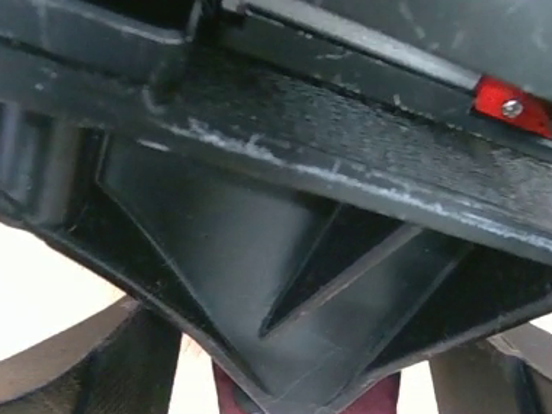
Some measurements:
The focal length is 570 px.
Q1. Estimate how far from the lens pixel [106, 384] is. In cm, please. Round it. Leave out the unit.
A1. 10

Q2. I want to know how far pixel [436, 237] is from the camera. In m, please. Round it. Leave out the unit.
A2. 0.08

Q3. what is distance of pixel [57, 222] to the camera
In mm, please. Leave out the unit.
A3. 64

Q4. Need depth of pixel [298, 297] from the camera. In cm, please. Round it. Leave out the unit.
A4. 8

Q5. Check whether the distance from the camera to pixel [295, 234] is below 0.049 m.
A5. No.

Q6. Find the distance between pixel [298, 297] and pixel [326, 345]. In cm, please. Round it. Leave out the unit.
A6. 2

